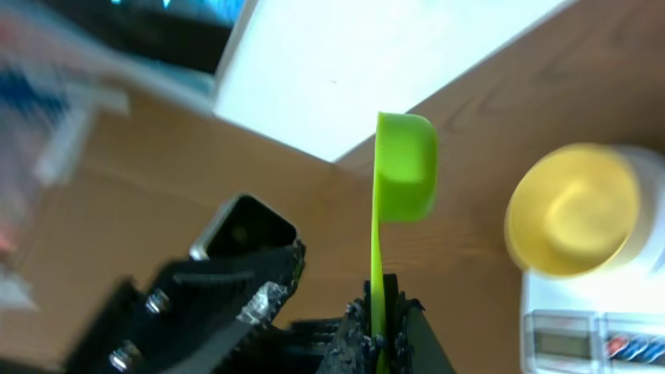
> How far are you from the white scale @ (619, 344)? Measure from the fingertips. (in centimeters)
About 31.2 cm straight-line.
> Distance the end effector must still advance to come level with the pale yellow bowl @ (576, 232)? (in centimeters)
Approx. 24.4 cm.
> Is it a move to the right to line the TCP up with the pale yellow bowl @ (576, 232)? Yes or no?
yes
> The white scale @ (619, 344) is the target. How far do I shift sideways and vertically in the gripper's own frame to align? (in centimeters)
The in-plane displacement from the gripper axis to the white scale @ (619, 344) amounts to 20.5 cm to the right and 16.7 cm down.
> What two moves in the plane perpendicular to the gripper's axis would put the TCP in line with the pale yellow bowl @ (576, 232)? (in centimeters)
Move 19.1 cm to the right and 10.4 cm down.
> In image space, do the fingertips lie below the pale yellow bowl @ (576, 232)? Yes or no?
Yes.
